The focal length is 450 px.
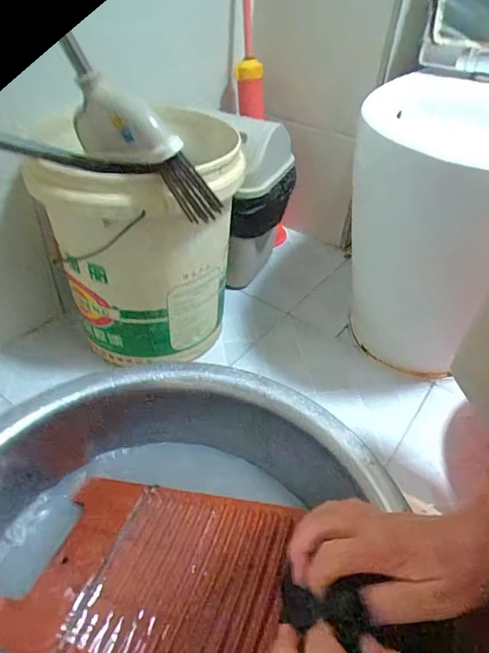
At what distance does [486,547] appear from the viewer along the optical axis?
0.969 ft

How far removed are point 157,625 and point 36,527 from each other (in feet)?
0.691

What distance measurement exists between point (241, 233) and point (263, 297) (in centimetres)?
15.8

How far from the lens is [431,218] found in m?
0.798

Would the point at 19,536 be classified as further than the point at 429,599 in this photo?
Yes

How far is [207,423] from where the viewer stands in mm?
623

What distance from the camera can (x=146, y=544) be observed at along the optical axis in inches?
18.60

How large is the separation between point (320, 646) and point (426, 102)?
2.758 ft

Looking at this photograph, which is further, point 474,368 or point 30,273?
point 30,273

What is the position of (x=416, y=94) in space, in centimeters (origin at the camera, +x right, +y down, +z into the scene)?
(30.6, -41.4, 80.8)

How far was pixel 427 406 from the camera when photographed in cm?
77.6

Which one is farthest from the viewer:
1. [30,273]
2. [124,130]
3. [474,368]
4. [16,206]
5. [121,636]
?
[30,273]

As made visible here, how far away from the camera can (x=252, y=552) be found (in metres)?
0.422

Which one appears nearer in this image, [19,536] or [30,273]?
[19,536]

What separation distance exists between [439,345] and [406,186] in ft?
1.274

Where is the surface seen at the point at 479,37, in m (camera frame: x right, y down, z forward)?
(0.423, -0.519, 0.815)

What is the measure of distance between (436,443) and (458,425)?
0.104 m

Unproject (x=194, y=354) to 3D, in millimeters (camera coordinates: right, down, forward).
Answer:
(-89, 51, 816)

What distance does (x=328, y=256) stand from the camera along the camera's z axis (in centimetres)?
119.0

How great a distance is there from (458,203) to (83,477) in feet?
2.412

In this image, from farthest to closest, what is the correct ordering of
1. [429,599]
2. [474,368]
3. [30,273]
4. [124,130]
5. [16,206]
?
[30,273]
[16,206]
[124,130]
[474,368]
[429,599]

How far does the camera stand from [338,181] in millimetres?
1101

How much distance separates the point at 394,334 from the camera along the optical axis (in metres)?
0.957
